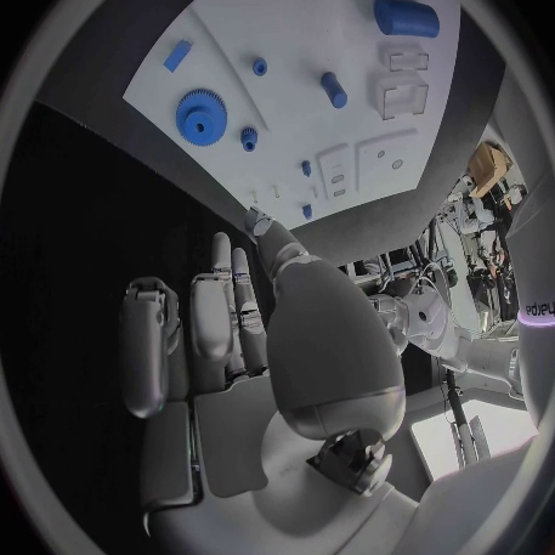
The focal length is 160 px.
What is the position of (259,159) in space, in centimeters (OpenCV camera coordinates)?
(-2.7, -14.0, 21.8)

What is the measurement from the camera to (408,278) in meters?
1.347

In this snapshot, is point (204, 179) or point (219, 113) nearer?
point (219, 113)

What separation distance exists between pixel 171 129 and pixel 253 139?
0.104m

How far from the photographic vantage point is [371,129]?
179 mm

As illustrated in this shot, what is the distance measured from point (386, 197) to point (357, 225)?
0.392 feet

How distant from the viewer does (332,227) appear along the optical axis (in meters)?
0.435

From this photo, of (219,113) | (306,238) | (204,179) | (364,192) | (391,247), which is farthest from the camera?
(391,247)

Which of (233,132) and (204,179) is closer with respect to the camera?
(233,132)

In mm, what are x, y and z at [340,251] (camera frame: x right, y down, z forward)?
(244, -79, 601)

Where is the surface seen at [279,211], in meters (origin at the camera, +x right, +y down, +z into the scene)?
(0.005, -0.113, 0.340)

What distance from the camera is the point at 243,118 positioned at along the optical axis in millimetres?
160

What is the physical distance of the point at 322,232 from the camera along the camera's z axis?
454mm

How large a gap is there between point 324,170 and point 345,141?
0.053m

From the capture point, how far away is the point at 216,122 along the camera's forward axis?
0.146m

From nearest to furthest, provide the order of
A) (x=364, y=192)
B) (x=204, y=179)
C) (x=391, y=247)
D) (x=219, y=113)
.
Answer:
(x=219, y=113), (x=204, y=179), (x=364, y=192), (x=391, y=247)

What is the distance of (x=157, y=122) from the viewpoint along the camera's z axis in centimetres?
12.8

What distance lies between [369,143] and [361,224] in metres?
0.260

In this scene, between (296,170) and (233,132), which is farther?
(296,170)

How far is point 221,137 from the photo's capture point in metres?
0.176

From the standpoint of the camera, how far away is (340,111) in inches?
6.21

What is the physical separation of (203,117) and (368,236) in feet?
1.790

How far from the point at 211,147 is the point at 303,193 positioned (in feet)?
0.587
